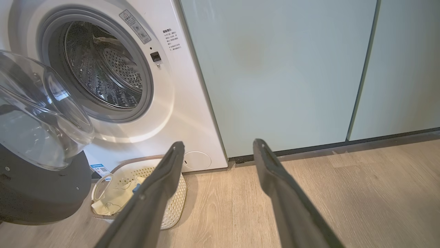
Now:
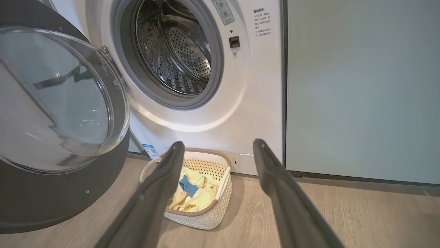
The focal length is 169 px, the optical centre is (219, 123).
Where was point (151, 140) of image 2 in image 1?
[101, 157]
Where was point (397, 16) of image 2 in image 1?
[263, 26]
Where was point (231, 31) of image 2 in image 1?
[150, 48]
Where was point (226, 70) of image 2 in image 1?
[155, 80]
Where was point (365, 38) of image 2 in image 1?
[247, 44]
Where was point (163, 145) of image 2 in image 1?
[113, 162]
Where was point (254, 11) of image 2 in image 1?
[163, 32]
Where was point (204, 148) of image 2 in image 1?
[154, 155]
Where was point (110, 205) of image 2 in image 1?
[65, 236]
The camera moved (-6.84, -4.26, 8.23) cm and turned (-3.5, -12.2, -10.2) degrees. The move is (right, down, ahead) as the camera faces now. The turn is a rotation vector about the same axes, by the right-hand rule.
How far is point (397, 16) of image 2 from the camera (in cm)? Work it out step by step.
Match in image 1: (263, 26)
Lens distortion: too large to triangulate
Depth by eye: about 24.4 cm
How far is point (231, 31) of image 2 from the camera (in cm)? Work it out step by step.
Match in image 1: (150, 48)
Lens distortion: small
With the camera's turn undone = (150, 48) rotated by (3.5, 12.2, 10.2) degrees = (202, 32)
Parallax in x = 202 - 231 = -29 px
Pixels from centre = 202 - 219 = -17 px
Depth = (focal length * move right - pixels from centre * move ahead) / parallax = (169 * (-6.84) - (-17) * 8.23) / (-29) = (-1155.96 - (-139.91)) / (-29) = -1016.05 / (-29) = 35.0 cm
